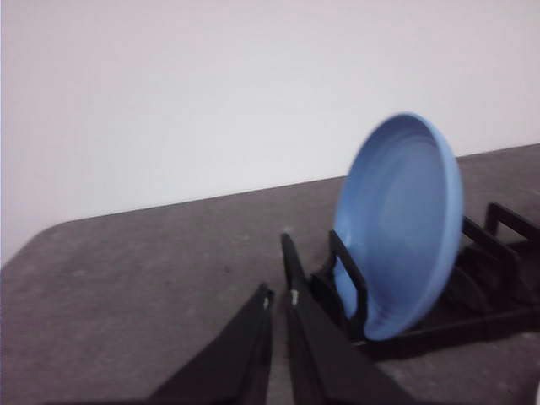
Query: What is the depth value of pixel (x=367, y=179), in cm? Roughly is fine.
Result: 42
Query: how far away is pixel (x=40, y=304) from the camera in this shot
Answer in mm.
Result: 482
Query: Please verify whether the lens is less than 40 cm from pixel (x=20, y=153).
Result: no
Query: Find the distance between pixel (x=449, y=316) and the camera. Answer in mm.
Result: 353
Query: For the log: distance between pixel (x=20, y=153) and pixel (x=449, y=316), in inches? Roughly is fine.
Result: 28
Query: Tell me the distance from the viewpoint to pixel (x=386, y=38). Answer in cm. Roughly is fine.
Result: 68
